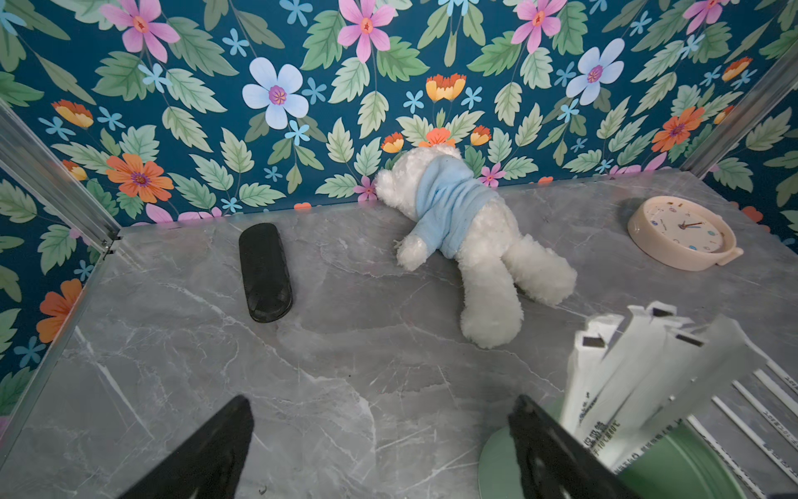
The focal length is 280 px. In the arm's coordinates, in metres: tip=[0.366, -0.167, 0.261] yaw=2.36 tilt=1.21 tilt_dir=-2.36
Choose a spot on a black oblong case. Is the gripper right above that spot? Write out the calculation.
Black oblong case: at (263, 271)
Spot straight below the gripper: (380, 483)
Offset right in the picture: about -0.165 m
Offset up in the picture: about 0.216 m
Picture right, in the arm's axes = (cos(yaw), sin(yaw)) = (cos(2.36), sin(2.36)) = (-0.710, 0.704)
Picture up, in the arm's axes = (-sin(yaw), cos(yaw)) = (-0.704, -0.710)
Move = offset right * picture right + offset up * picture up = -0.165 * (-0.710, 0.704) + 0.216 * (-0.704, -0.710) = (-0.035, -0.270) m
Goal = tip + move = (0.366, -0.167) + (-0.035, -0.270) = (0.331, -0.437) m
Distance to move = sqrt((-0.035)^2 + (-0.270)^2) = 0.272 m
Lined up (within 0.02 m)? 0.272 >= 0.02, so no
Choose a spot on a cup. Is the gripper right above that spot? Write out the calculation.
Cup: at (683, 457)
Spot straight below the gripper: (380, 483)
Offset right in the picture: about 0.185 m
Offset up in the picture: about 0.001 m
Picture right, in the arm's axes = (cos(yaw), sin(yaw)) = (cos(2.36), sin(2.36)) = (-0.710, 0.704)
Picture up, in the arm's axes = (-sin(yaw), cos(yaw)) = (-0.704, -0.710)
Move = offset right * picture right + offset up * picture up = 0.185 * (-0.710, 0.704) + 0.001 * (-0.704, -0.710) = (-0.132, 0.130) m
Goal = tip + move = (0.366, -0.167) + (-0.132, 0.130) = (0.234, -0.037) m
Distance to move = sqrt((-0.132)^2 + 0.130^2) = 0.185 m
Lined up (within 0.02 m)? 0.185 >= 0.02, so no
